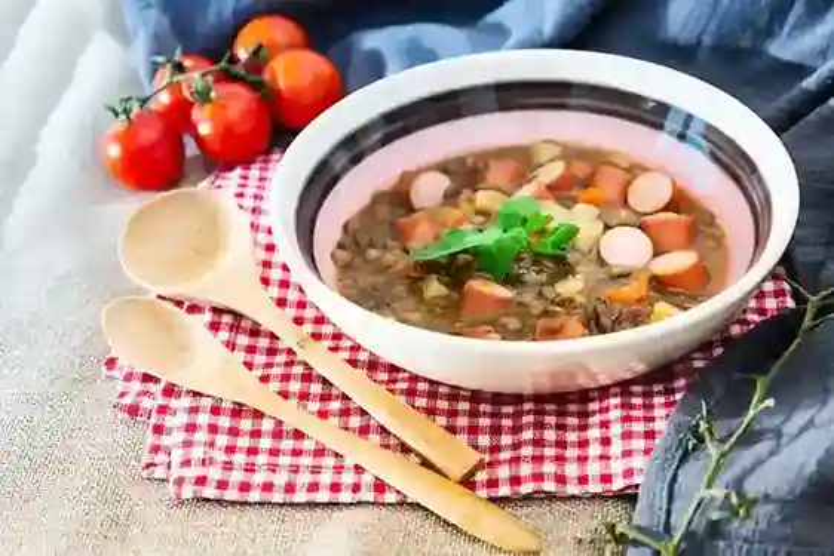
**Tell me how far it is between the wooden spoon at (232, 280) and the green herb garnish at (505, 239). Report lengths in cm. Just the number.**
11.8

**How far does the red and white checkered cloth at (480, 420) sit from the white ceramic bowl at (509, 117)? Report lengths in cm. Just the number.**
16.6

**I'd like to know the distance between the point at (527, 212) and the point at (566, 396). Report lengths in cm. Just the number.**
8.4

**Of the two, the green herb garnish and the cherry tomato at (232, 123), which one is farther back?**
cherry tomato

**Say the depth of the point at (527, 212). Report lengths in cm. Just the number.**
89.2

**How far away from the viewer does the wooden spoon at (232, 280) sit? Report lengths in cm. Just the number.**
90.3

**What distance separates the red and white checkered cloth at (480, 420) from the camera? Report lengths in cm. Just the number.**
84.6

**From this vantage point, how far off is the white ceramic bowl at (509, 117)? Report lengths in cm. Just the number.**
95.3

